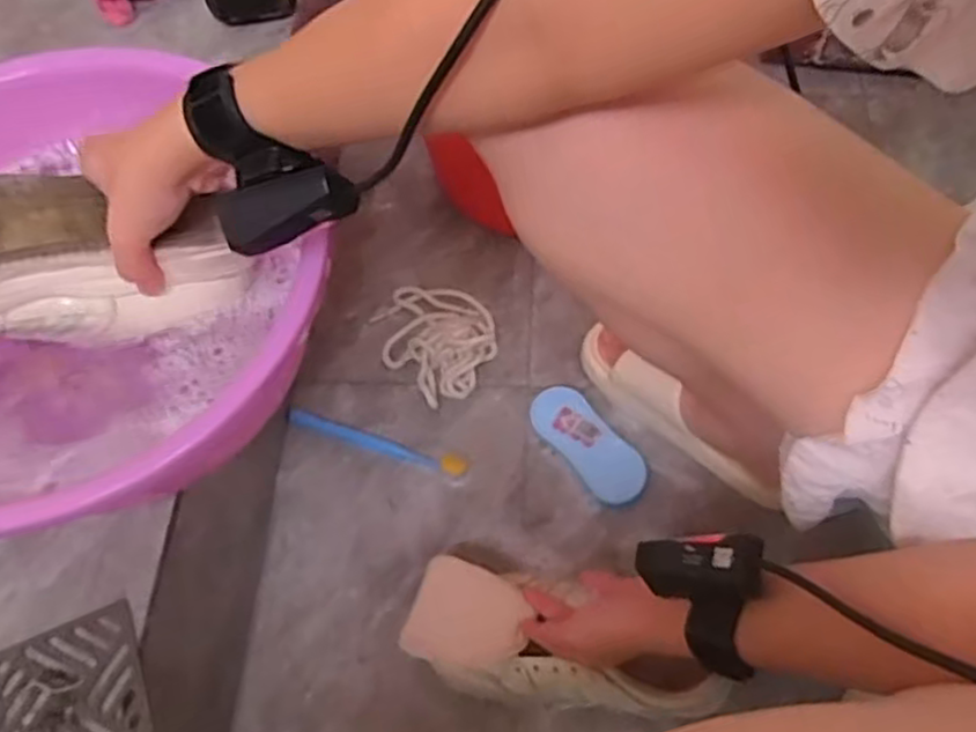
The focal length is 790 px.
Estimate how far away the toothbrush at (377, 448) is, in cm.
74.8
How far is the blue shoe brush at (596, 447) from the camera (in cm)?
74.2
